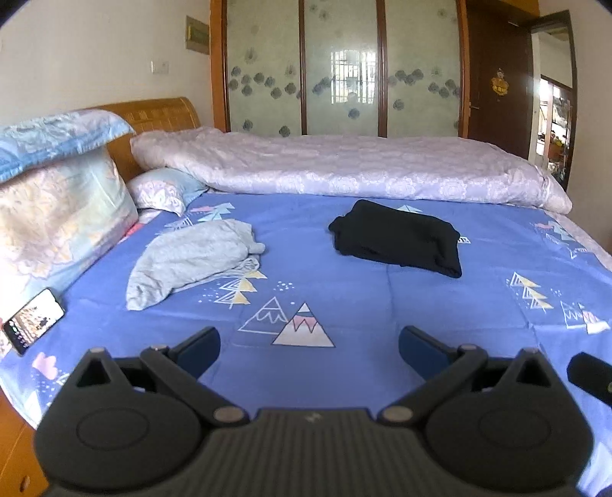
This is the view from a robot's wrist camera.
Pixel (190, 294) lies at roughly 52.1 centimeters from the camera.
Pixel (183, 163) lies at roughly 103.4 centimeters from the camera.
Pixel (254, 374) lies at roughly 37.3 centimeters from the camera.
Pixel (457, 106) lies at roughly 185.8 centimeters from the camera.
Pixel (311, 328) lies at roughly 45.0 centimeters from the camera.
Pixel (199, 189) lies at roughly 107.6 centimeters from the camera.
